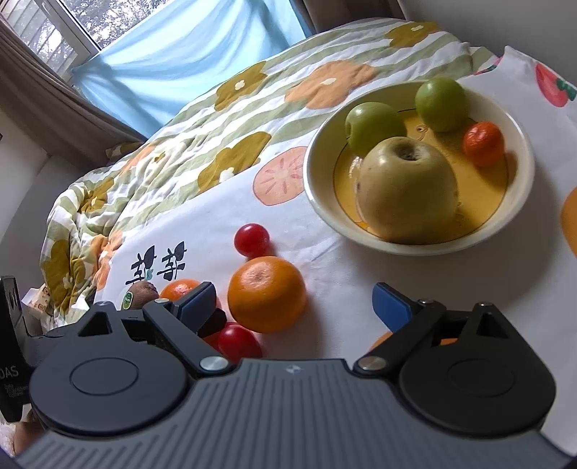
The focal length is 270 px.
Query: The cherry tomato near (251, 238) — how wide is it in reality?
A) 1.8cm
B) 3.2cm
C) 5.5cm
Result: B
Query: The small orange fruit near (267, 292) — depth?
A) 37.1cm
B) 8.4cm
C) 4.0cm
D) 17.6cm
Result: D
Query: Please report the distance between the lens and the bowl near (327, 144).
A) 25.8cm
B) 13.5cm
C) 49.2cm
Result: A
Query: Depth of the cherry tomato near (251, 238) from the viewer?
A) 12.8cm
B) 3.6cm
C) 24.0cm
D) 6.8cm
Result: C
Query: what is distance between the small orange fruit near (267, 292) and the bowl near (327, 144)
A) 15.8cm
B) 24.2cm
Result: A
